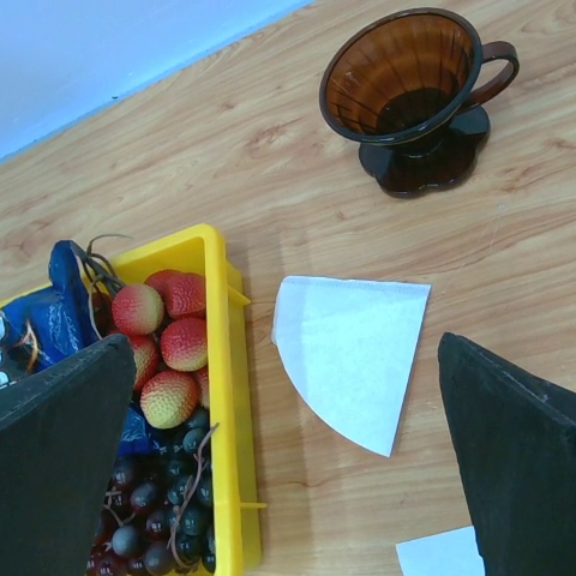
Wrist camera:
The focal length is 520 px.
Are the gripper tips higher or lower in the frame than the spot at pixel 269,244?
Lower.
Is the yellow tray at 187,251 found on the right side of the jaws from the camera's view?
No.
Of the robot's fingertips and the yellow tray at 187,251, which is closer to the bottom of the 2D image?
The robot's fingertips.
